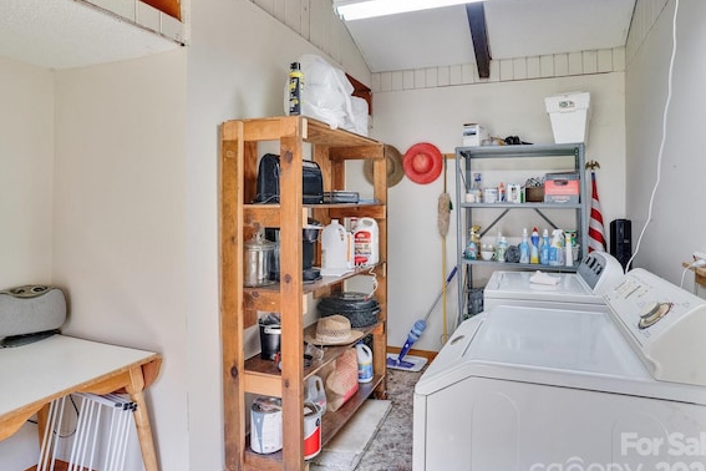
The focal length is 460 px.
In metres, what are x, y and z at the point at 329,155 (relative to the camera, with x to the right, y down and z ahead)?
(-0.16, -0.56, 3.17)

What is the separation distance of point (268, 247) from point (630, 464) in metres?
1.63

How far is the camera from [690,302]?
1.22 metres

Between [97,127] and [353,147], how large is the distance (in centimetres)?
155

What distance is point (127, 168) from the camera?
6.82 ft

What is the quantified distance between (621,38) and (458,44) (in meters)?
1.14

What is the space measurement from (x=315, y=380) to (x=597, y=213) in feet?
8.04

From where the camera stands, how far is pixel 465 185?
148 inches

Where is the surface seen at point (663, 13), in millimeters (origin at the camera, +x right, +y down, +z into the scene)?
(1575, -1129, 2338)

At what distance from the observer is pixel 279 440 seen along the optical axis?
219 cm

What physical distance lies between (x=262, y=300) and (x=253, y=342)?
484 mm

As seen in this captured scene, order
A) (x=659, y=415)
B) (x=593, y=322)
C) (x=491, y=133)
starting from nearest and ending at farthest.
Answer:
(x=659, y=415) < (x=593, y=322) < (x=491, y=133)

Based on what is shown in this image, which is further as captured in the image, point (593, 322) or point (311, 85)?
point (311, 85)

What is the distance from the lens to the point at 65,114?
7.32 feet

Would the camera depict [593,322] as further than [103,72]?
No

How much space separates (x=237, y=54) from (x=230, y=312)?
4.17 feet

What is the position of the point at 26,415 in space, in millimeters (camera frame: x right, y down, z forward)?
(-1047, 578, 1455)

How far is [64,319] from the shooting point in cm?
218

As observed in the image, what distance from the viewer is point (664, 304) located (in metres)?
1.35

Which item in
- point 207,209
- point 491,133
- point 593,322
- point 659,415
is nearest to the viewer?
point 659,415

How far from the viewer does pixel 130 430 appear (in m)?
2.09

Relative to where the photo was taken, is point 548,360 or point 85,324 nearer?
point 548,360

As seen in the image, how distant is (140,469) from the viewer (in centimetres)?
206
